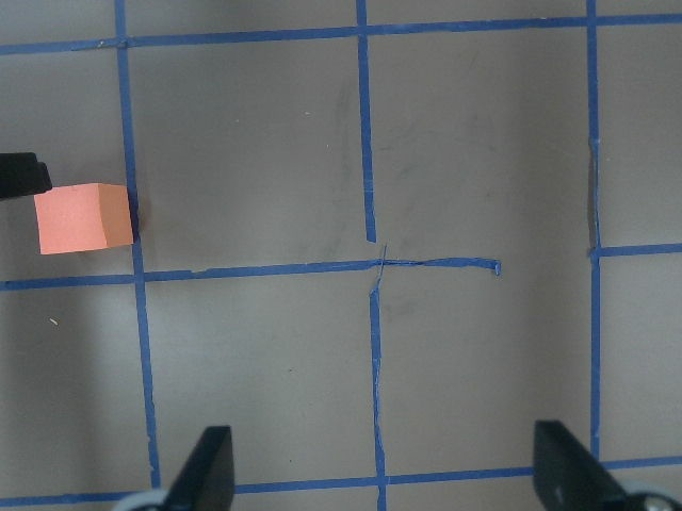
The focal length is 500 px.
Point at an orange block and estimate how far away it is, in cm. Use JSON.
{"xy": [83, 217], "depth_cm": 44.5}
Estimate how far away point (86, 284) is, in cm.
50.9
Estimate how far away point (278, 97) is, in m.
0.496
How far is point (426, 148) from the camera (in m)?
0.504
